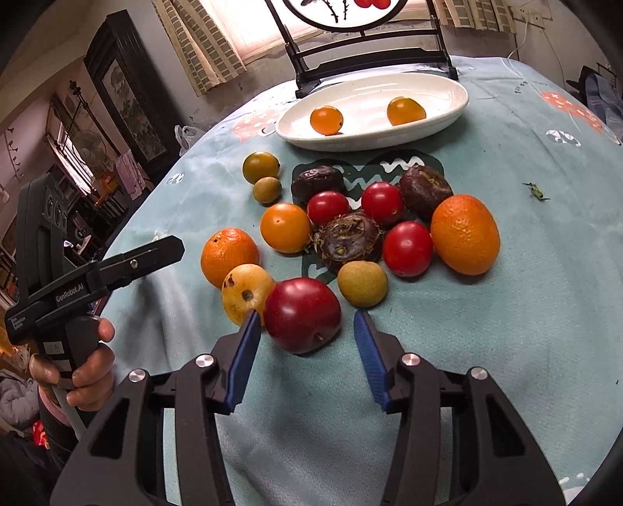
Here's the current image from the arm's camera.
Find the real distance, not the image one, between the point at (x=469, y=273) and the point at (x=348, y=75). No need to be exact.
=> 60 cm
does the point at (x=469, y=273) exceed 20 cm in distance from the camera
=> no
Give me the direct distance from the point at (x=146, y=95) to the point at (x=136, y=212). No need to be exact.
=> 132 cm
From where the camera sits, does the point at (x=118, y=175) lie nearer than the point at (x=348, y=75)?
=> no
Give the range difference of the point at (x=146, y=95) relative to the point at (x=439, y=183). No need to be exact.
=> 87 cm
